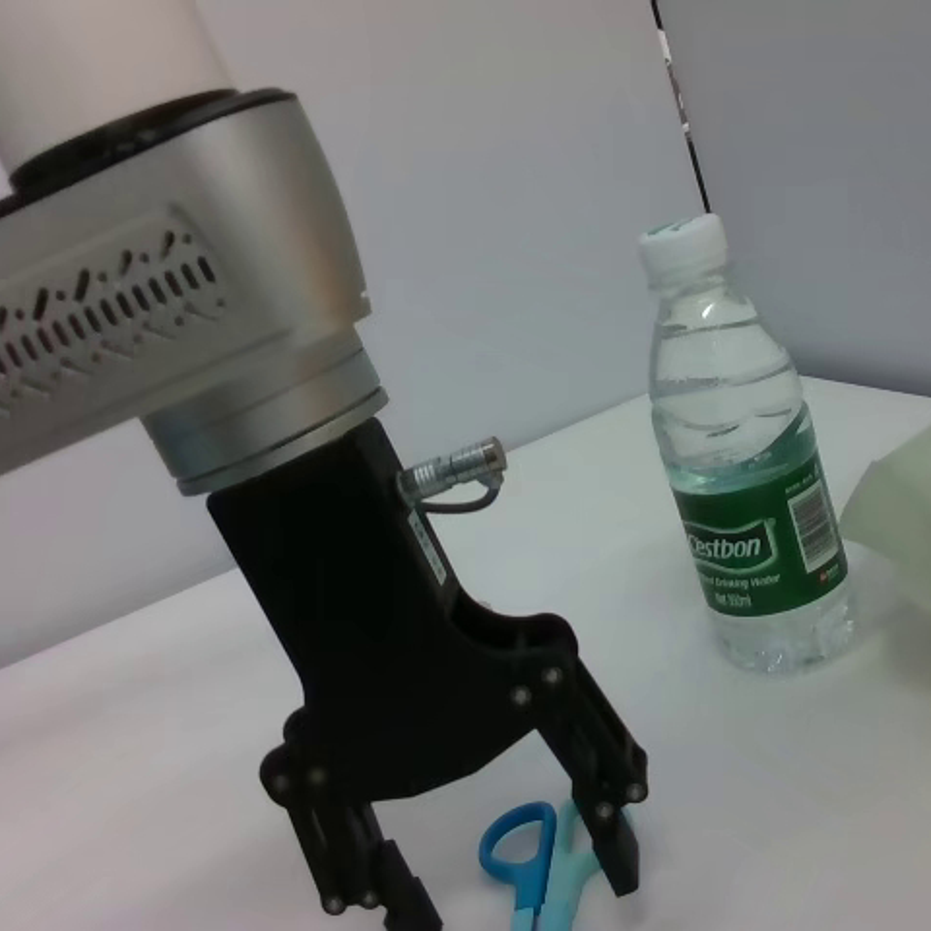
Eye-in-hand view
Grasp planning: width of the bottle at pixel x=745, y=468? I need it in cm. 5.8 centimetres
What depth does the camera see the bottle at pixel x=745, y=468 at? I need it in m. 0.432 metres
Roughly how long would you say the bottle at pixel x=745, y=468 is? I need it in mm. 177 millimetres
